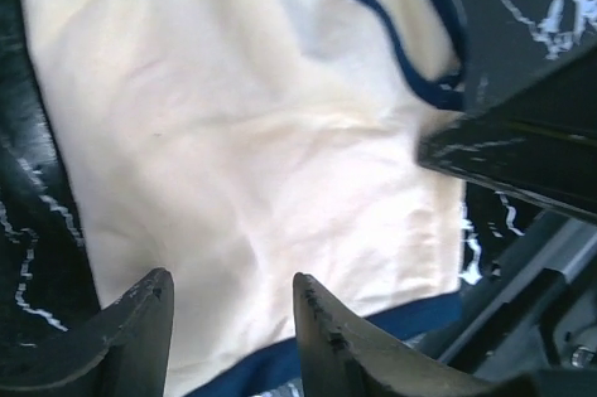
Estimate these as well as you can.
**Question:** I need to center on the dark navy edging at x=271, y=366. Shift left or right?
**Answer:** right

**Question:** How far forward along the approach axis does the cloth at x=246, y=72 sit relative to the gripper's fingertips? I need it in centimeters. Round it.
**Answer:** 6

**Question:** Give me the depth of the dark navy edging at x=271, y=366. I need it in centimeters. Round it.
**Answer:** 17

